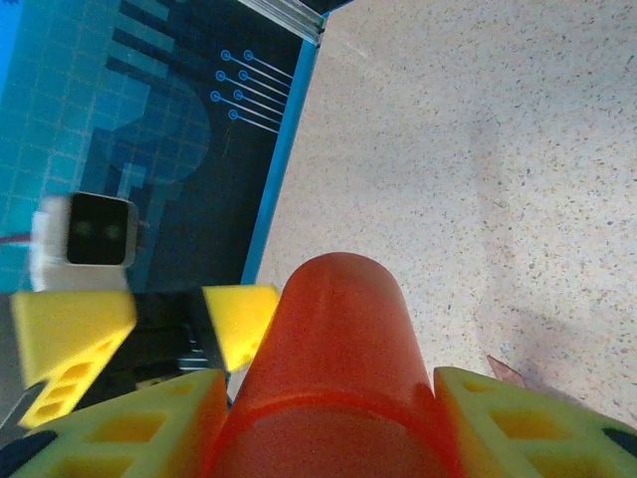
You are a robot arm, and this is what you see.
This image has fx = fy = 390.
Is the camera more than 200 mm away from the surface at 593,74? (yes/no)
yes

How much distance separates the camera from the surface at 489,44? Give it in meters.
Looks like 0.397 m.

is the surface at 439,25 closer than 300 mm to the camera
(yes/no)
no

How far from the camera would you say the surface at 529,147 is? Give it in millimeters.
Depth: 343 mm.

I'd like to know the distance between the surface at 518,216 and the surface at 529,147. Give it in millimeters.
My estimate is 63 mm.

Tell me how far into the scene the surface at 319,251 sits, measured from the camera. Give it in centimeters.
The surface at 319,251 sits about 56.2 cm away.

